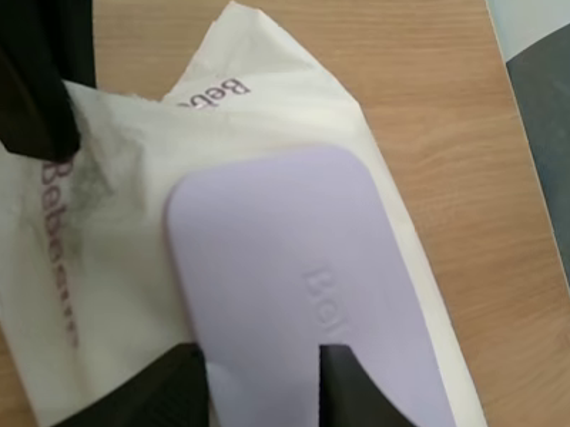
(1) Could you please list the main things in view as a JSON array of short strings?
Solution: ["white pack with printed lettering", "pale purple lid", "wood-grain surface", "black gripper fingers"]
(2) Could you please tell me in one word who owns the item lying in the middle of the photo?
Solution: Unknown
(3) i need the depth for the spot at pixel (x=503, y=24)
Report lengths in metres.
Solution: ~0.318 m
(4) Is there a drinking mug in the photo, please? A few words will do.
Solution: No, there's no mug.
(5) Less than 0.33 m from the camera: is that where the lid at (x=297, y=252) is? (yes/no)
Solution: yes
